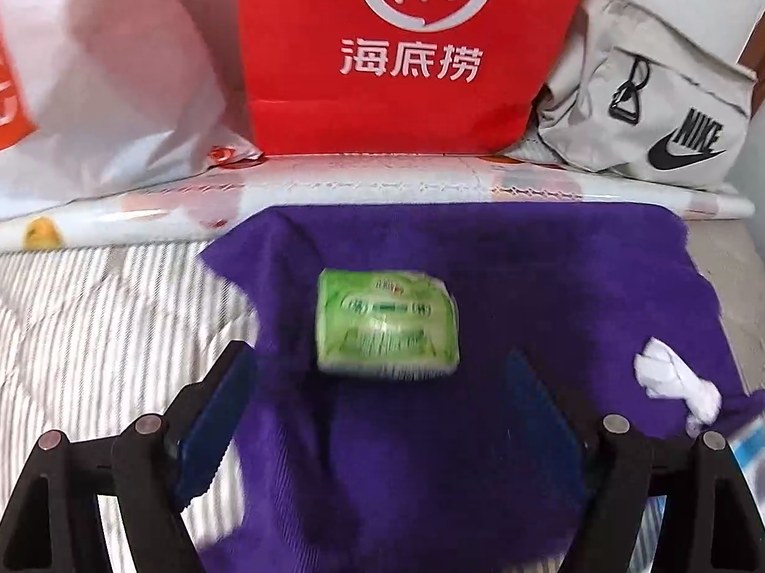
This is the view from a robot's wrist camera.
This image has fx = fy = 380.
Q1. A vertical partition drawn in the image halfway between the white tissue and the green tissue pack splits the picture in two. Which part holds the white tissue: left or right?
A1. right

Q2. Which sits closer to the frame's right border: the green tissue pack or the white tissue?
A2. the white tissue

